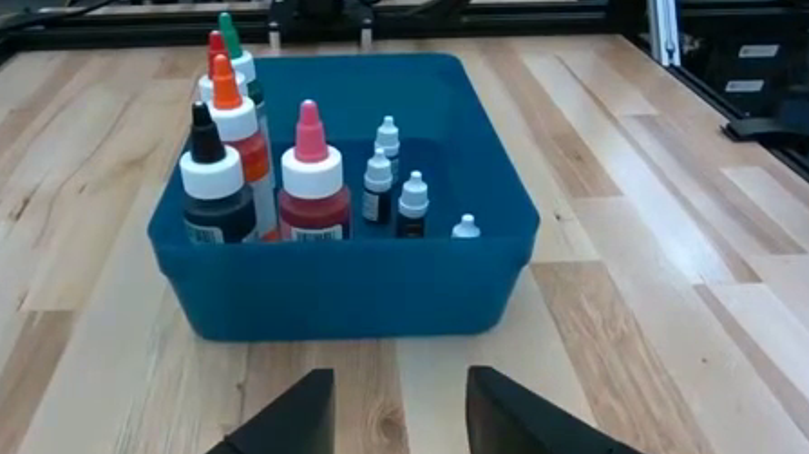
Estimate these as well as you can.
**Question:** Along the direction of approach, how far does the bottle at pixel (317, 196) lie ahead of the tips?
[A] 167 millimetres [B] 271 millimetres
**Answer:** A

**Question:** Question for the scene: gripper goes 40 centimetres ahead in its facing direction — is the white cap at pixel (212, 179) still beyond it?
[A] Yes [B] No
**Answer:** B

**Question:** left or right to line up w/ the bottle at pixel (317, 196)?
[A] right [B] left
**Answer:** B

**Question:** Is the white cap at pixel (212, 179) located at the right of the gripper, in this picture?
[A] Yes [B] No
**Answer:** B

